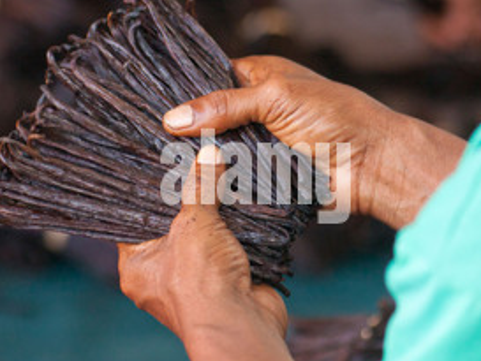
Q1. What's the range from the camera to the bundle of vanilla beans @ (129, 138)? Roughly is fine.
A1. 71 cm

